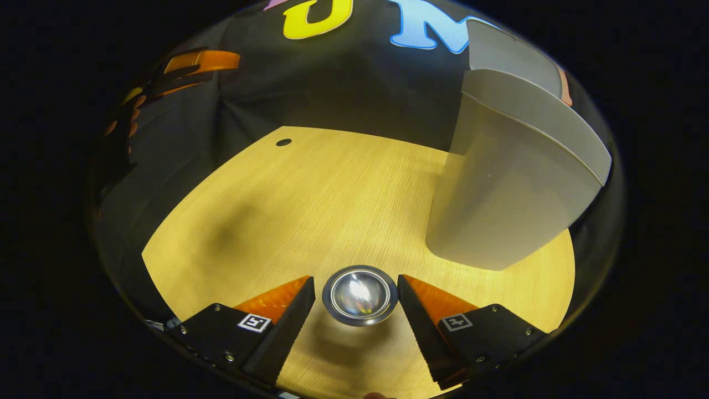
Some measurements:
distance from camera to the spot at pixel x=375, y=167?
Answer:
approximately 0.391 meters
Seen from the camera, which is farther off, the spot at pixel x=229, y=163 or the spot at pixel x=439, y=101?
Answer:
the spot at pixel x=229, y=163
From where the camera sits, does the spot at pixel x=291, y=83 lie nearer than the spot at pixel x=260, y=108? (yes/no)
Answer:
yes
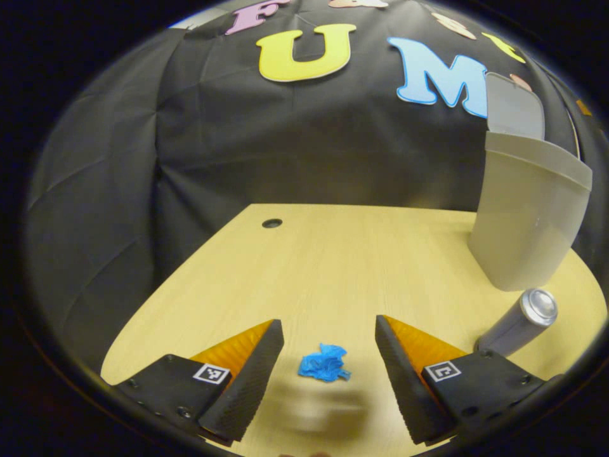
distance from camera to the spot at pixel x=176, y=343?
Answer:
approximately 0.217 meters
Seen from the camera, which is farther off, the spot at pixel x=275, y=102 or the spot at pixel x=353, y=248?
Answer:
the spot at pixel x=275, y=102
From where the camera sits, does the spot at pixel x=285, y=333 lie nearer than the spot at pixel x=355, y=237? (yes/no)
Answer:
yes
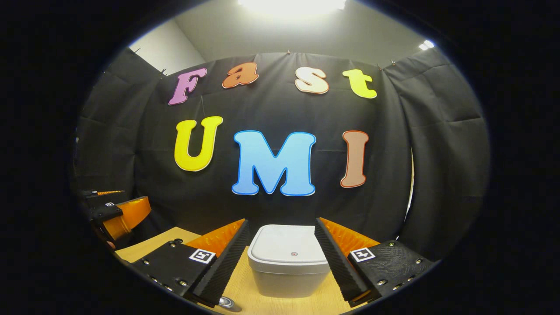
distance from camera to the spot at pixel x=223, y=72?
Answer:
approximately 0.604 meters
Seen from the camera, which is farther off, the spot at pixel x=264, y=259 or the spot at pixel x=368, y=169?
Answer:
the spot at pixel x=368, y=169
